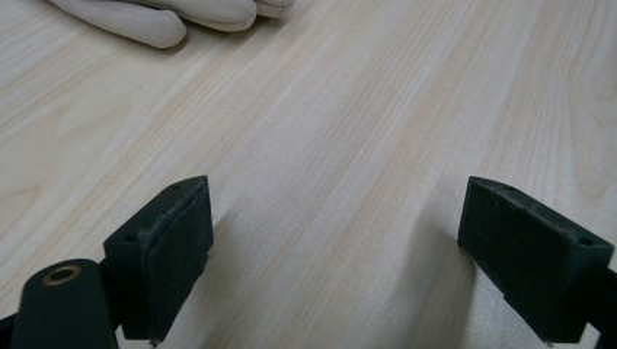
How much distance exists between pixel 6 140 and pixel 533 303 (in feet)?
0.59

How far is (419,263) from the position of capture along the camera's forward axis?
0.10m

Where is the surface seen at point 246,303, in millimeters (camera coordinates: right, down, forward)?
(-19, 39, 96)

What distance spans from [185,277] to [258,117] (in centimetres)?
7.3

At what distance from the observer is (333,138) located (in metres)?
0.12

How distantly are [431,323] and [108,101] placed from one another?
14.7 cm

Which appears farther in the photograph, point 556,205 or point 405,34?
point 405,34

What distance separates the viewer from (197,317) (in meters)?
0.09

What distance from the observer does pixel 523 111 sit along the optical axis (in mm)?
130

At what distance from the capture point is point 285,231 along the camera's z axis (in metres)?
0.11

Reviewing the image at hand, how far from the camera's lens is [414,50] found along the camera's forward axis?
0.482ft

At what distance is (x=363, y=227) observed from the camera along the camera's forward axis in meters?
0.11

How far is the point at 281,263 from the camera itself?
0.10 meters

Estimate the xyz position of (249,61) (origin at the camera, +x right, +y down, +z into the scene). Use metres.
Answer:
(-0.027, -0.051, 0.143)

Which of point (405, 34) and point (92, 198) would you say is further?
point (405, 34)

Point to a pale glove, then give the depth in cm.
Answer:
(156, 18), 13.9 cm

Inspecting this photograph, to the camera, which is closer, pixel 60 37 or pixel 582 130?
pixel 582 130

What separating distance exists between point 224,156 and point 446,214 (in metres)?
0.08
